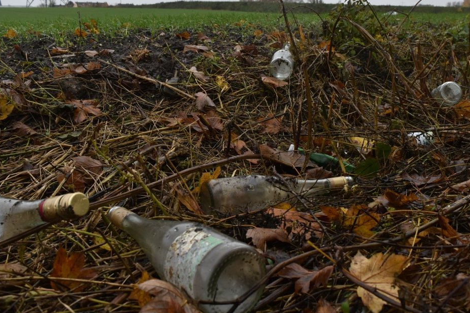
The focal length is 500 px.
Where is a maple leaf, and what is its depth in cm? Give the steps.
Position in the image: (377, 276)
Edge pixels: (369, 309), (383, 254)
Apparent size = sqrt((383 - 369)^2 + (309 - 254)^2) = 57 px
True size ≈ 7.9 cm
Distance = focal length * true size / apparent size = 500 * 7.9 / 57 = 69.3 cm
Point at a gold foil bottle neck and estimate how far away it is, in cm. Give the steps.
Position in the image: (65, 207)
Edge pixels: (41, 212), (88, 202)
Apparent size = sqrt((88 - 41)^2 + (212 - 202)^2) = 48 px
True size ≈ 7.1 cm
Distance = focal length * true size / apparent size = 500 * 7.1 / 48 = 74.0 cm
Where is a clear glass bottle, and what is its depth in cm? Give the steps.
Position in the image: (197, 261)
Edge pixels: (109, 210), (260, 296)
Apparent size = sqrt((260 - 109)^2 + (296 - 210)^2) = 174 px
True size ≈ 24.0 cm
Distance = focal length * true size / apparent size = 500 * 24.0 / 174 = 69.0 cm
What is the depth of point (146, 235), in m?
0.809
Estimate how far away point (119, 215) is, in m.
0.832
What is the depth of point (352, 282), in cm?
71.0
